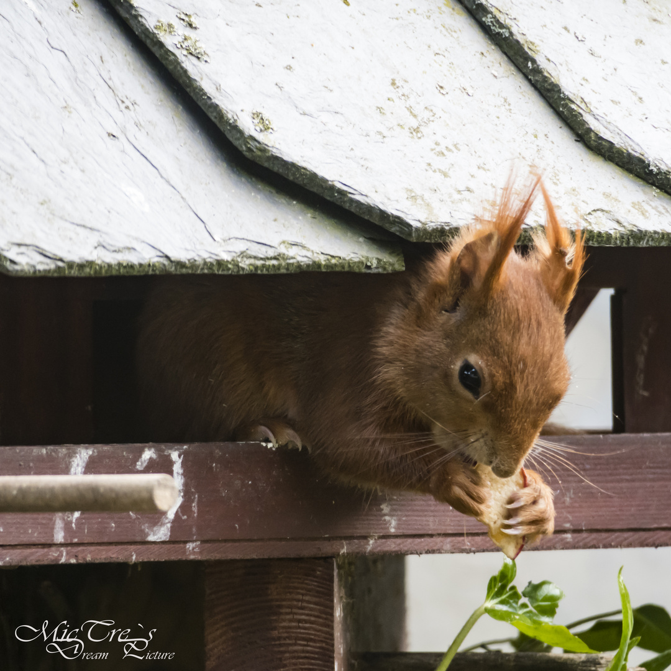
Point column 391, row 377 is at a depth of 32.6 cm.
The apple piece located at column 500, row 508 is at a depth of 32.6 cm.
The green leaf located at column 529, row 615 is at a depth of 33.2 cm.
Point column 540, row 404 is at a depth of 30.4 cm.
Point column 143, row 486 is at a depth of 22.2 cm.
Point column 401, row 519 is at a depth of 33.4 cm.
